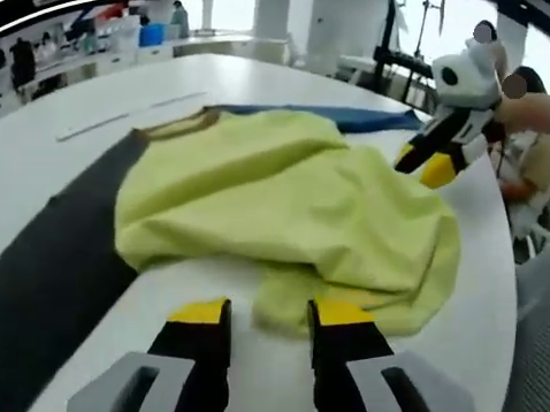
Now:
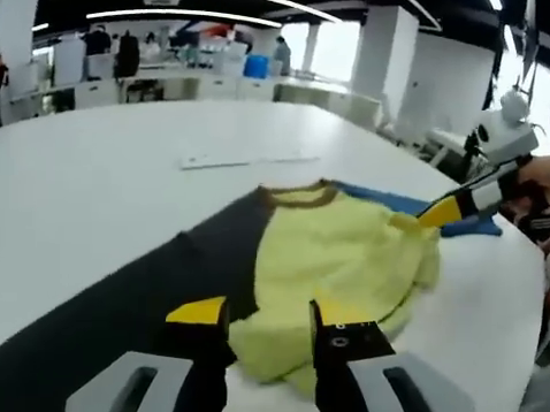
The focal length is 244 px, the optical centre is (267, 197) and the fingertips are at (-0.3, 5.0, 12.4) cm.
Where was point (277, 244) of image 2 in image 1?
[147, 173]
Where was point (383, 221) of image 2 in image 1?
[272, 125]
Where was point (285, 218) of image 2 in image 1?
[159, 149]
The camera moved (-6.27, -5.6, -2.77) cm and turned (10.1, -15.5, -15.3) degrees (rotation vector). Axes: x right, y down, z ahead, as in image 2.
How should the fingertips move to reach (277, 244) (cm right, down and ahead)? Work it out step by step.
Same point in image 1: (147, 173)
Lens distortion: too large to triangulate
Estimated depth ≈ 26.8 cm
Right of the camera = (x - centre x) × depth / focal length = (277 - 267) × 26.8 / 244 = 1.1 cm
Down from the camera = (y - centre y) × depth / focal length = (244 - 197) × 26.8 / 244 = 5.2 cm
From the fingertips = (right, down, depth) - fingertips = (1.1, 5.2, 26.8) - (-0.3, 5.0, 12.4) = (1.4, 0.2, 14.4) cm
Is that point where the fingertips would close? no
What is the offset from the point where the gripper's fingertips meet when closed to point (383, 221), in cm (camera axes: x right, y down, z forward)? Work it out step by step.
Same point in image 1: (272, 125)
Lens distortion: too large to triangulate
Estimated depth ≈ 31.6 cm
Right of the camera ≈ 16.4 cm
Down from the camera ≈ 3.4 cm
From the fingertips = (right, down, depth) - fingertips = (16.4, 3.4, 31.6) - (-0.3, 5.0, 12.4) = (16.7, -1.6, 19.2) cm
Is that point where the fingertips would close? no
